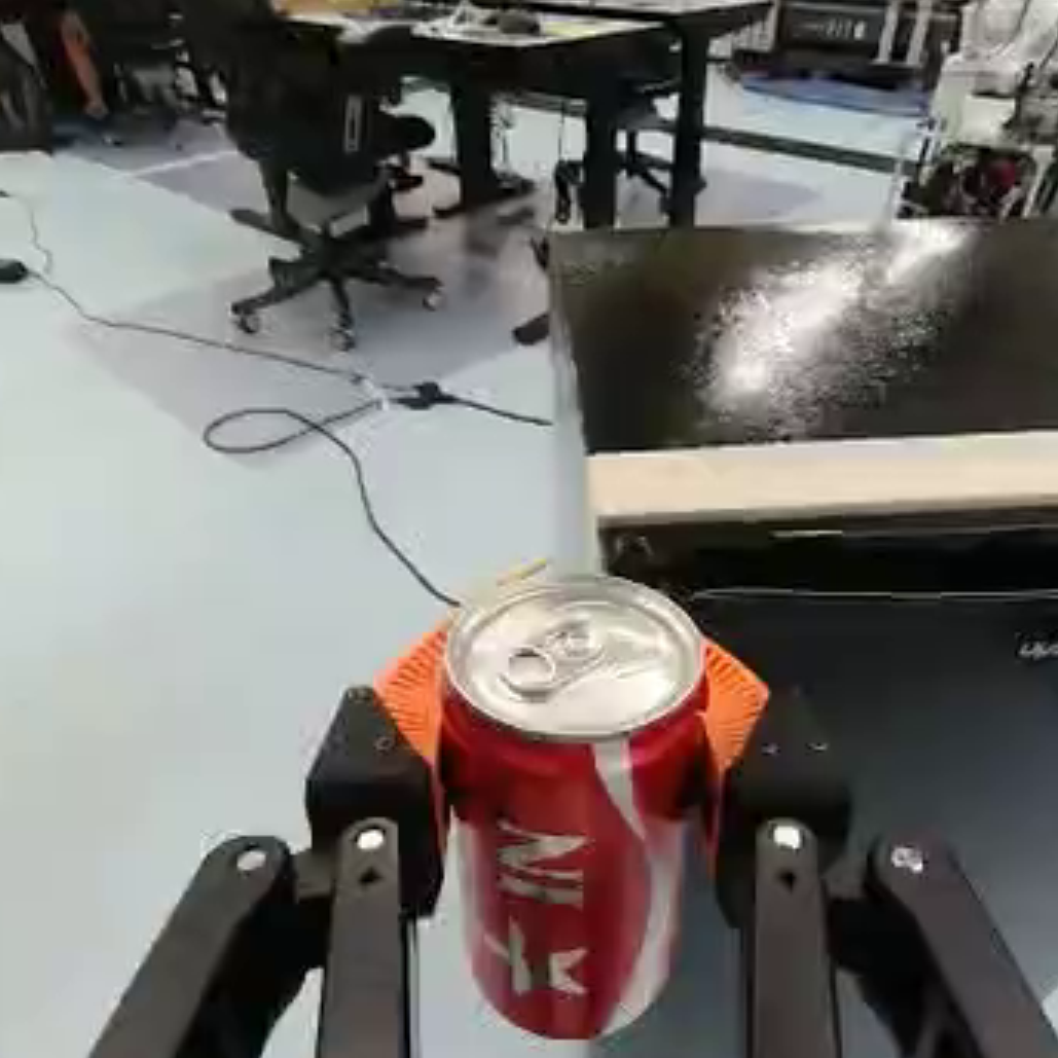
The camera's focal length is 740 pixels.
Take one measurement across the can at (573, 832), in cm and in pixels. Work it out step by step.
True span ≈ 11.5 cm
Edges: (573, 578), (573, 1037)
Span in pixels = 1037 − 578 = 459 px
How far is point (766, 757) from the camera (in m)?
0.142
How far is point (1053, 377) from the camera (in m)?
0.430
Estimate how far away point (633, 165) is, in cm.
326.1
